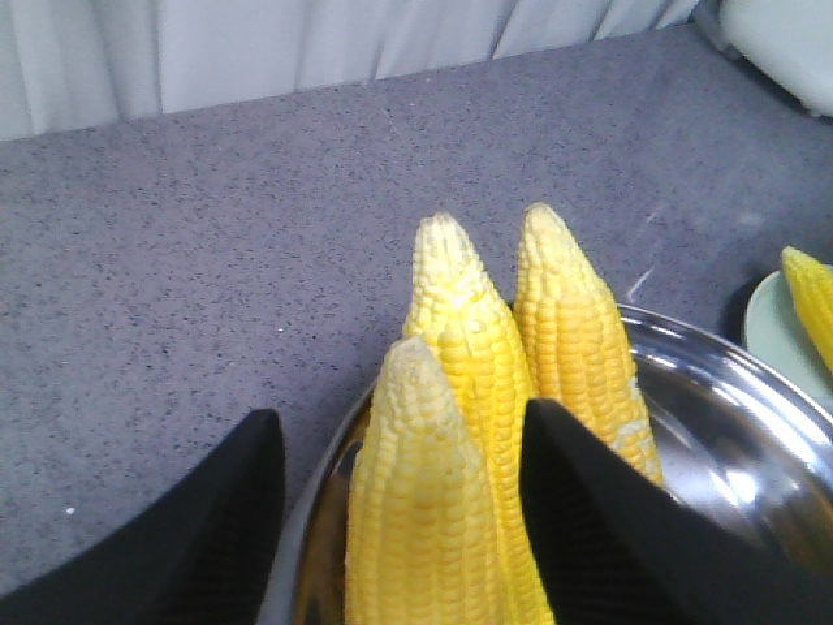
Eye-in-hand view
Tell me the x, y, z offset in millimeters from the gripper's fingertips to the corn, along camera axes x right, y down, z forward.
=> 5, 45, 58
